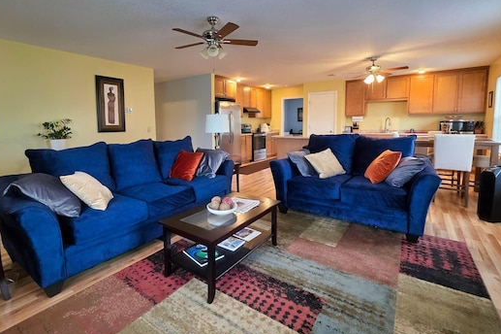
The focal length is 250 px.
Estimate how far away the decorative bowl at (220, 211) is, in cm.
204.9
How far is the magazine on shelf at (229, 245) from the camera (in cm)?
211.5
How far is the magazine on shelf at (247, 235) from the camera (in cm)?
232.8
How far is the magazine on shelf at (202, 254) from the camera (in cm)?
198.7
